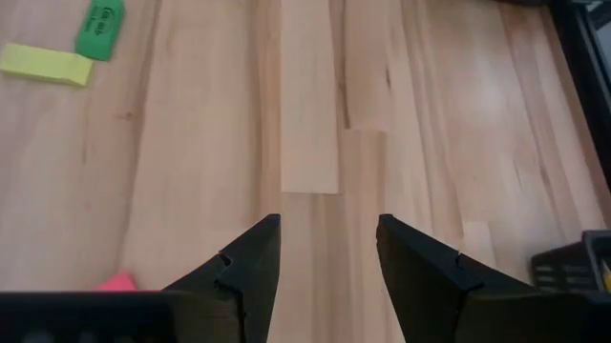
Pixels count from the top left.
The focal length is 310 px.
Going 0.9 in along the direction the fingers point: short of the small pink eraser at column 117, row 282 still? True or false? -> true
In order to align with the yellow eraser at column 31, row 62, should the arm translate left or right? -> left
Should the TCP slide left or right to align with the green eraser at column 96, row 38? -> left
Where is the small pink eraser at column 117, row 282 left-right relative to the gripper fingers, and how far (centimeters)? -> left: 11.3 cm
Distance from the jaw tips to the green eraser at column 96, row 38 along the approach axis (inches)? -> 5.3 in
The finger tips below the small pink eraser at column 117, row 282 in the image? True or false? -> false
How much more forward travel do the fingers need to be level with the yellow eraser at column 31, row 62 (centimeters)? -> 11.4 cm
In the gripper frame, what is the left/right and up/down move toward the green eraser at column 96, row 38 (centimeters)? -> left: 15.3 cm, then up: 6.9 cm
